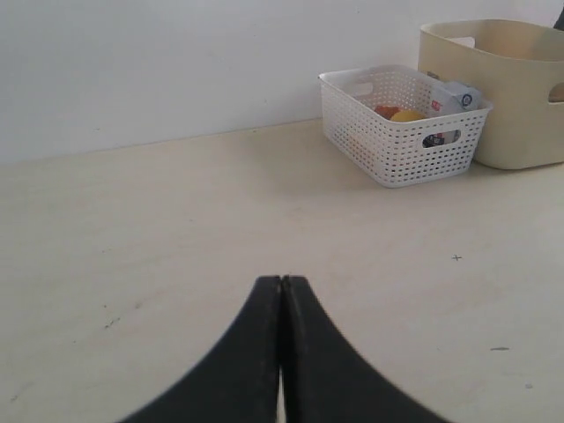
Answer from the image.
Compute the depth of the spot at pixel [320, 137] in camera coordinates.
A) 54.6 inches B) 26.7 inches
B
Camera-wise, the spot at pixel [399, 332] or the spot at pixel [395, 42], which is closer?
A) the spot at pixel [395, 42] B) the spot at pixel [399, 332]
B
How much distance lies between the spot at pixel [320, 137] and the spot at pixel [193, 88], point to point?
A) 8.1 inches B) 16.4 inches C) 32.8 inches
A
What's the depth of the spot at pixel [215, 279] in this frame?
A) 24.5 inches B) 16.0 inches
B
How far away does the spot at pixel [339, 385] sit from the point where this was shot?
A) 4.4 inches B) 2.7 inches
B
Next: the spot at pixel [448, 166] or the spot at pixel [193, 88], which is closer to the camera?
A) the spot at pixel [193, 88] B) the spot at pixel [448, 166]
B
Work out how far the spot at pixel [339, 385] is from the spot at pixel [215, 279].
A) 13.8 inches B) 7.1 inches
A
